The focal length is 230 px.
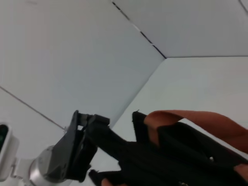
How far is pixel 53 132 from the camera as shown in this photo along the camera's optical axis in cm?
71.5

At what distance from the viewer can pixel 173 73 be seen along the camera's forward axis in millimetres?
711

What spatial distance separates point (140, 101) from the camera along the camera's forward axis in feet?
2.477

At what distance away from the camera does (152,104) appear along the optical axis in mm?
689

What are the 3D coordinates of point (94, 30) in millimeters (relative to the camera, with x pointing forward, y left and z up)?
(728, 99, 195)

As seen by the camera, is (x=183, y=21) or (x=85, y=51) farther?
(x=85, y=51)

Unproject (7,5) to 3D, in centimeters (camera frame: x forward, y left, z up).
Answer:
(61.9, 31.1, 22.9)

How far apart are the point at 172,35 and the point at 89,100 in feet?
1.067

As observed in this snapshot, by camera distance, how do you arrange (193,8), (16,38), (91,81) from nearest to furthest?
(193,8)
(16,38)
(91,81)

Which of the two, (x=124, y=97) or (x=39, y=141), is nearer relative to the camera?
(x=39, y=141)

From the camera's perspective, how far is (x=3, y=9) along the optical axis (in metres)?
0.616

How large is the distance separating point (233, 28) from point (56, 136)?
557mm

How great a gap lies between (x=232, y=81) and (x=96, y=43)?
16.42 inches

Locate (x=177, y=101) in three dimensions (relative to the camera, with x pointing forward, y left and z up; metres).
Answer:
(0.600, -0.129, -0.022)

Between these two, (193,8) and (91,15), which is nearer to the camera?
(193,8)

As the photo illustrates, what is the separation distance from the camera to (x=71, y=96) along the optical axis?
724 mm

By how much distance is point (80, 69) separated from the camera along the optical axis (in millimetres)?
726

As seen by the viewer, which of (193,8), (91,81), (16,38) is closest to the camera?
(193,8)

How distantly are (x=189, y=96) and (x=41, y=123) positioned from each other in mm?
431

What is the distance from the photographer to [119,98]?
795mm

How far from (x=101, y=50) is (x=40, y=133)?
1.020 feet

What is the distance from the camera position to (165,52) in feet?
2.597

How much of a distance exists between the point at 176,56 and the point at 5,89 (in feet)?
1.684
